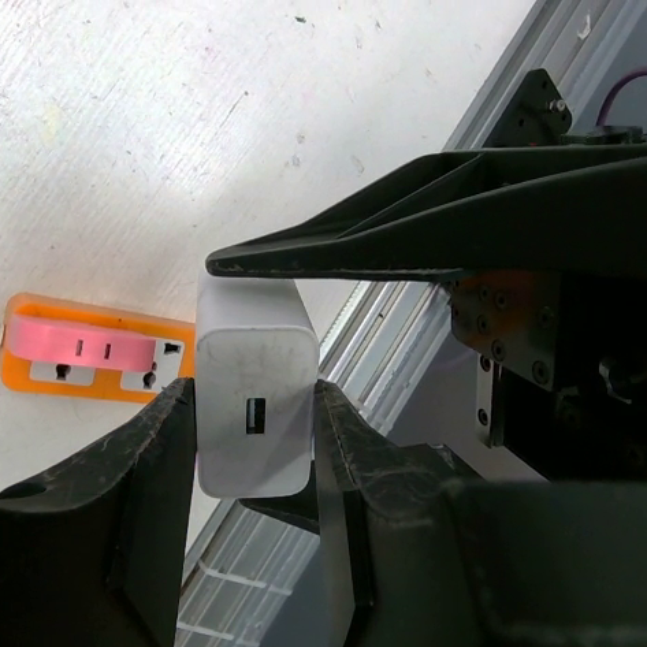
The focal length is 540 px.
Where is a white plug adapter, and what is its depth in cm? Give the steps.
Pixel: (257, 349)
Edge pixels: (196, 385), (313, 385)
Size in pixels = 313 - 196 = 117 px
Physical size: about 3.1 cm
Depth = focal length * physical size / size in pixels = 540 * 3.1 / 117 = 14.3 cm
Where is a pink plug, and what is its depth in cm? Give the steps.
Pixel: (38, 341)
Edge pixels: (7, 335), (154, 354)
Size in pixels = sqrt((154 - 7)^2 + (354 - 335)^2) = 148 px
Physical size: about 6.6 cm
Depth = focal length * physical size / size in pixels = 540 * 6.6 / 148 = 24.1 cm
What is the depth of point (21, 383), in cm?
28.6
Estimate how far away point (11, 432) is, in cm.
31.9
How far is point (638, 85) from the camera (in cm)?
53.6
